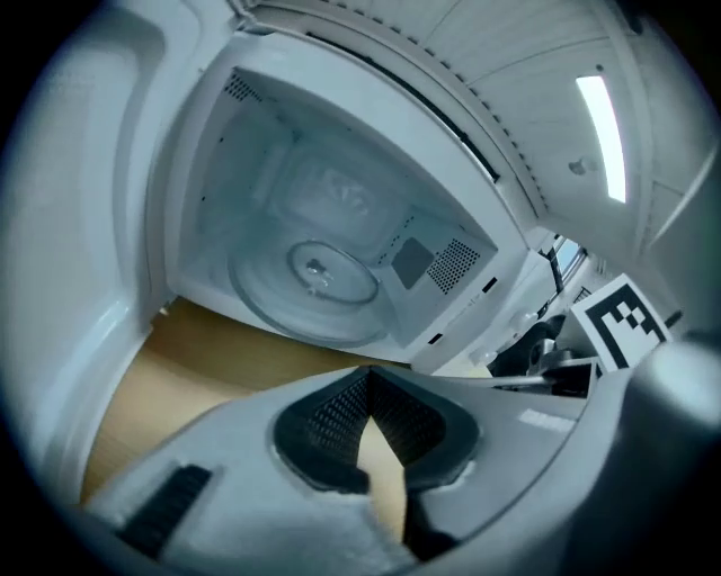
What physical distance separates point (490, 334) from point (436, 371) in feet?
0.30

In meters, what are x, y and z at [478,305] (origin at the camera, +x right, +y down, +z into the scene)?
(0.152, 0.024, 0.196)

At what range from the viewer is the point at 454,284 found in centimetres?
20.1

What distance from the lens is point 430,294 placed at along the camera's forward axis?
0.23 metres

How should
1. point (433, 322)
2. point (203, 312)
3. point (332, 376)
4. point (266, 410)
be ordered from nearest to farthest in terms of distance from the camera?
1. point (266, 410)
2. point (332, 376)
3. point (203, 312)
4. point (433, 322)

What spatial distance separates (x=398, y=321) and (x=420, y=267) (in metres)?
0.09

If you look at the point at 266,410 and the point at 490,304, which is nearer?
the point at 266,410

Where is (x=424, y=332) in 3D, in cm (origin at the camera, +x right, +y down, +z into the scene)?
(8.4, 6.1, 21.7)

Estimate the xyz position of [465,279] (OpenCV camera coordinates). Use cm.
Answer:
(12.7, -1.0, 19.0)

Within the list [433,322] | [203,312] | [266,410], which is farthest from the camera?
[433,322]

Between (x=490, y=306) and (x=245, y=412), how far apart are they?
0.25 meters

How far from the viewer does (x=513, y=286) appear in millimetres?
168

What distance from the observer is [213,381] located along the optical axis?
120mm

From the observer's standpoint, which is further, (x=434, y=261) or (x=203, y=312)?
(x=434, y=261)

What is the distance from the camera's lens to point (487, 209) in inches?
5.63

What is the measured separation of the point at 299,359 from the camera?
179 mm

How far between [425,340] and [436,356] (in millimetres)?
32

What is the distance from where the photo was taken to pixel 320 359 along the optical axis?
192 mm

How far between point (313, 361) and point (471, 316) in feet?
0.68

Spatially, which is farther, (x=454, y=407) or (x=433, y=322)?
(x=433, y=322)

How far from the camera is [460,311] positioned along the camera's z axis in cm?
20.3

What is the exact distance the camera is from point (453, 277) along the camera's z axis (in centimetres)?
20.4
